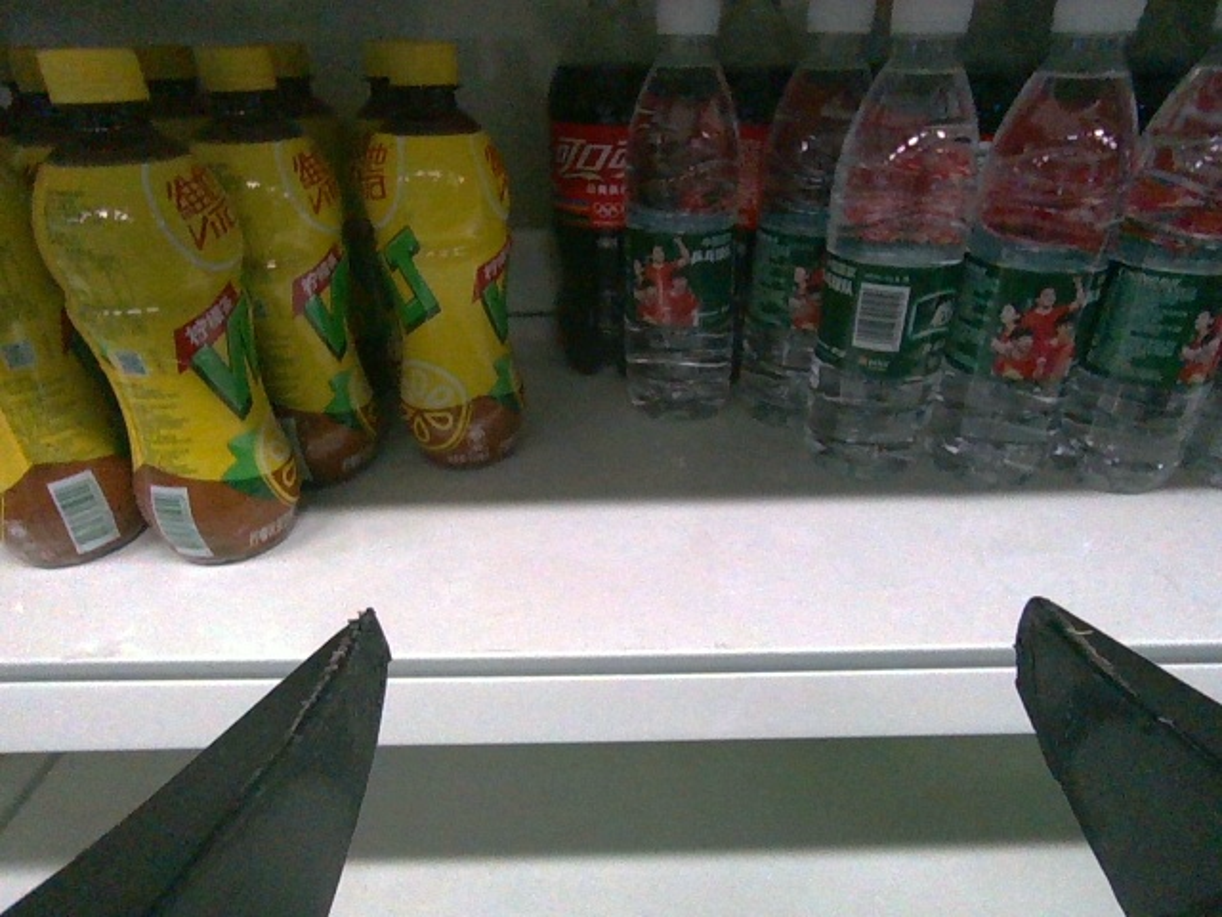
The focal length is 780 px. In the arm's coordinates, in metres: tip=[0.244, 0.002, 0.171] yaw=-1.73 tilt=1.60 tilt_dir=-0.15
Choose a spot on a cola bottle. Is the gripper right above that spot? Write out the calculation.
Cola bottle: pixel (589, 211)
Spot straight below the gripper: below the picture
Error right in the picture: about -0.033 m
Error up in the picture: about 0.410 m
Picture right, in the arm's axes = (cos(yaw), sin(yaw)) = (cos(-1.73), sin(-1.73)) = (-0.159, -0.987)
Picture up, in the arm's axes = (-sin(yaw), cos(yaw)) = (0.987, -0.159)
Move = error right * picture right + error up * picture up = -0.033 * (-0.159, -0.987) + 0.410 * (0.987, -0.159) = (0.410, -0.033) m
Target = tip + move = (0.244, 0.002) + (0.410, -0.033) = (0.654, -0.031) m
Length of the move = sqrt(0.410^2 + (-0.033)^2) = 0.411 m
Lined up (within 0.02 m)? 0.411 >= 0.02, so no
